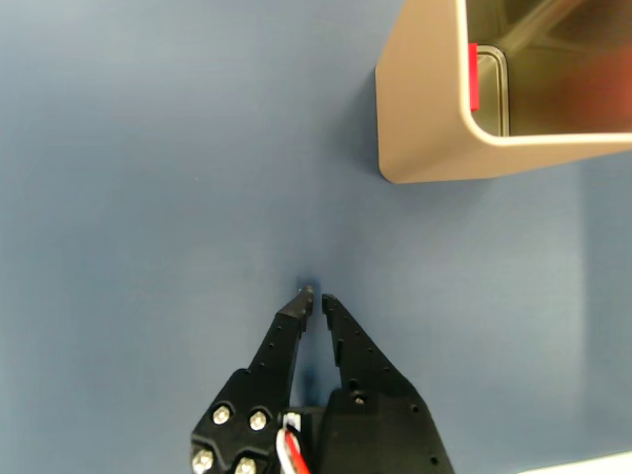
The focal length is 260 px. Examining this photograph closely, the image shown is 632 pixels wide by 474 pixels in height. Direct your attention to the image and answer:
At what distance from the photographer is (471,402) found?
155 millimetres

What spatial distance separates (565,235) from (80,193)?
28.2 centimetres

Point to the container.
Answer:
[427,114]

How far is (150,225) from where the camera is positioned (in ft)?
0.48

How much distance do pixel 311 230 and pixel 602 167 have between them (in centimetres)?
17.3

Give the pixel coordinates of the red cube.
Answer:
[472, 75]

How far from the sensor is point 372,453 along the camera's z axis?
0.07 meters

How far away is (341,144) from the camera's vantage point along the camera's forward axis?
149 mm

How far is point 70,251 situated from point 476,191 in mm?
238

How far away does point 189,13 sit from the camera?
0.467 feet

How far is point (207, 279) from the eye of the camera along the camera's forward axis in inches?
5.82

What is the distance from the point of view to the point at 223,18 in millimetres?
144

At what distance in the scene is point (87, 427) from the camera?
14.7 centimetres

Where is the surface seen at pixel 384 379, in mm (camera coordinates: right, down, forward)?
(23, 48, 86)

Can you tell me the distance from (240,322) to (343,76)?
6.03 inches

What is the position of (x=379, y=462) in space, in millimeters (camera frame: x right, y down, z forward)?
(15, 56, 63)
